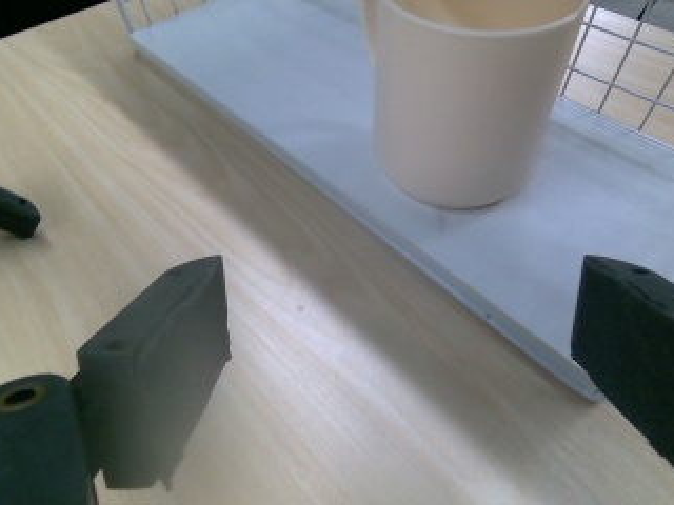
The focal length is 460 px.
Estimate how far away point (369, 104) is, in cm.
28.4
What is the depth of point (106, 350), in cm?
6.4
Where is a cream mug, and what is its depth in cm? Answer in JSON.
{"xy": [470, 55], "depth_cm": 16.0}
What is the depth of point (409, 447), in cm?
17.5
